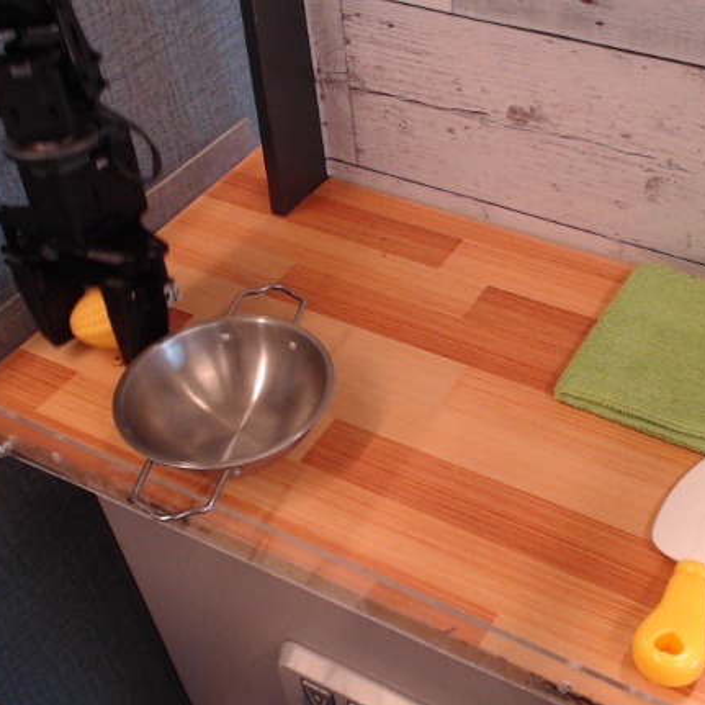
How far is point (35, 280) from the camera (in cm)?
48.2
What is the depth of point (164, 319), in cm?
48.9
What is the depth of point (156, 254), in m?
0.45
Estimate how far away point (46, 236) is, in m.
0.46
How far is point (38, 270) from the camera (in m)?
0.48
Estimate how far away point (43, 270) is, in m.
0.48
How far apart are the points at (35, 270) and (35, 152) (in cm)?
7.5
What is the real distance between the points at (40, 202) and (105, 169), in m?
0.03
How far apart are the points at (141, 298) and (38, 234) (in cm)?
5.6
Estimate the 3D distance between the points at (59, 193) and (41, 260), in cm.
5.7
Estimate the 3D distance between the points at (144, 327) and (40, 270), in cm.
5.6
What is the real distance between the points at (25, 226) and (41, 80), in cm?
8.0
